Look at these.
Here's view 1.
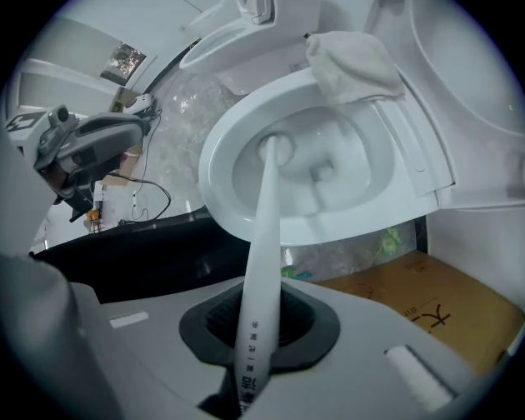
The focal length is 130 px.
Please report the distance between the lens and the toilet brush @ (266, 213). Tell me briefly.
That's 4.4 inches.
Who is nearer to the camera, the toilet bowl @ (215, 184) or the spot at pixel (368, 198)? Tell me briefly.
The spot at pixel (368, 198) sits closer.
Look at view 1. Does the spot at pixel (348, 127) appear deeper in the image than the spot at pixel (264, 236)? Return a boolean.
True
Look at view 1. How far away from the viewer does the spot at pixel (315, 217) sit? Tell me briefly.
Depth: 7.9 inches.
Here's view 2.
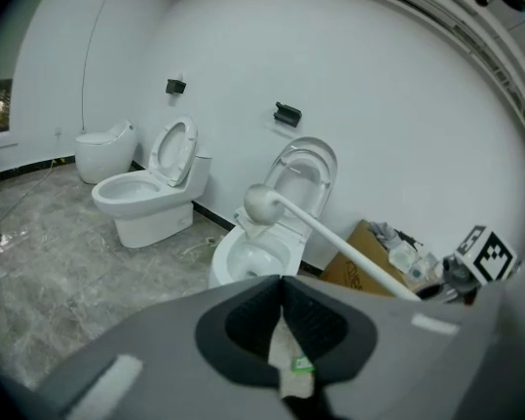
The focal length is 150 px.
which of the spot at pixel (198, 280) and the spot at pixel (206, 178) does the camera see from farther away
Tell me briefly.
The spot at pixel (206, 178) is further away.
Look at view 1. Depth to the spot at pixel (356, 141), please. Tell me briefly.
10.7 inches.
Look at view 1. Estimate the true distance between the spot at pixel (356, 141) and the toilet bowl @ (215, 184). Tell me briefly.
approx 15.0 inches
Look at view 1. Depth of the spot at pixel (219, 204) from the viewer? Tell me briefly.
Looks like 10.1 inches.
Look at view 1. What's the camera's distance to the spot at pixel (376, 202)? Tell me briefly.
6.5 inches or so.
